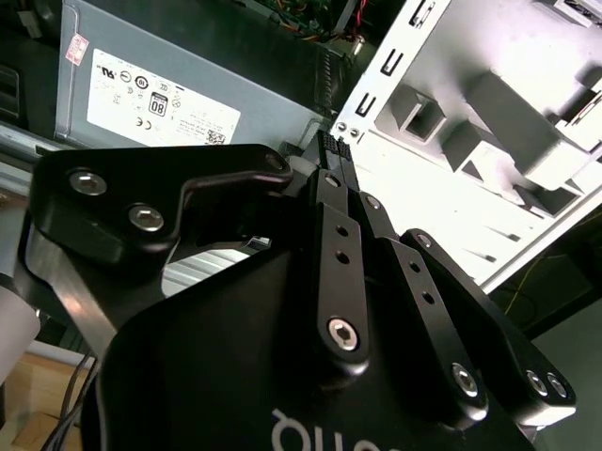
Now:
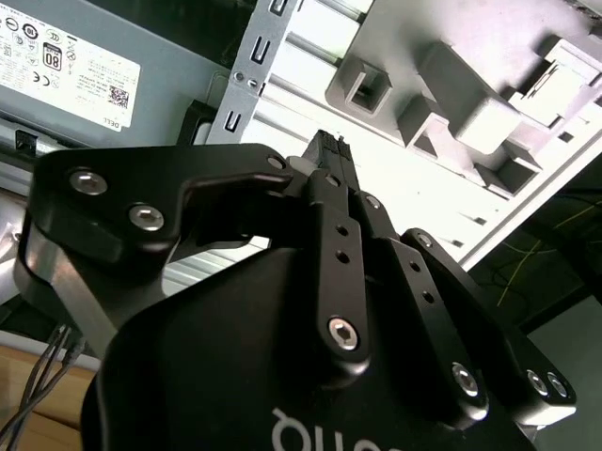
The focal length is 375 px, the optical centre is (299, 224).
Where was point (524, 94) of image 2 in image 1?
[568, 121]
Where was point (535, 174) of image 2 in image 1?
[576, 197]
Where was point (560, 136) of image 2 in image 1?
[597, 159]
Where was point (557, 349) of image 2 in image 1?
[565, 353]
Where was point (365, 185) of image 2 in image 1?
[406, 204]
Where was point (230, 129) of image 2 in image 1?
hidden
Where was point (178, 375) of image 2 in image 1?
on the gripper
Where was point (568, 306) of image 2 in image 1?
[577, 310]
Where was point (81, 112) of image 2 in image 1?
hidden
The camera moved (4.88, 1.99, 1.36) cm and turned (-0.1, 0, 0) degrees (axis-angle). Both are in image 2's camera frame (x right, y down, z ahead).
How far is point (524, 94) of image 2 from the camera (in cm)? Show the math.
Same point in image 1: (568, 121)
Lens distortion: small
With the camera's turn undone = (568, 121) rotated by (0.1, 0, 0) degrees = (568, 120)
Disparity in x = 568 - 524 = 44 px
Pixels from centre = 568 - 299 = 269 px
Depth = (focal length * move right - pixels from centre * move ahead) / disparity = (375 * 4.88 - 269 * 1.36) / 44 = (1830 - 365.84) / 44 = 1464.16 / 44 = 33.3 cm
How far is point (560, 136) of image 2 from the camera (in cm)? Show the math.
Same point in image 1: (597, 159)
Lens distortion: too large to triangulate
Depth by eye: about 36.5 cm
